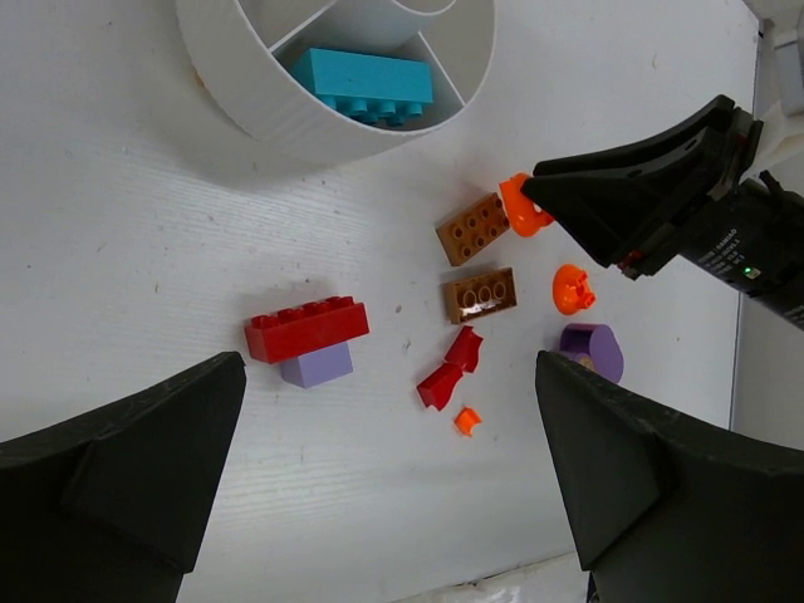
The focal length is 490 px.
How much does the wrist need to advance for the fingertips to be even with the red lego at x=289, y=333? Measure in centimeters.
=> 7.5 cm
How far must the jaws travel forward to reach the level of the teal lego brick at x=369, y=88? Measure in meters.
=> 0.135 m
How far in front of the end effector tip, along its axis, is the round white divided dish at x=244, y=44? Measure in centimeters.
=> 12.3 cm
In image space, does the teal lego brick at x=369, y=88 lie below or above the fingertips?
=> above
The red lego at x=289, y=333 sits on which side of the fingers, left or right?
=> left
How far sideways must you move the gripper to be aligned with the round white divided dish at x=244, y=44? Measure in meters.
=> left by 0.058 m
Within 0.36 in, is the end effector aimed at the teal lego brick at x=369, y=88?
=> no
